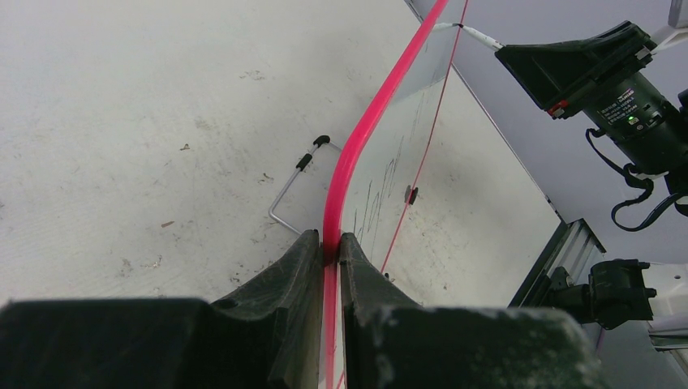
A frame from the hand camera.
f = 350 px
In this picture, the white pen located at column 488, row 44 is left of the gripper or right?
right
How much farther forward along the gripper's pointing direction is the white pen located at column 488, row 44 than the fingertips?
roughly 0.307 m
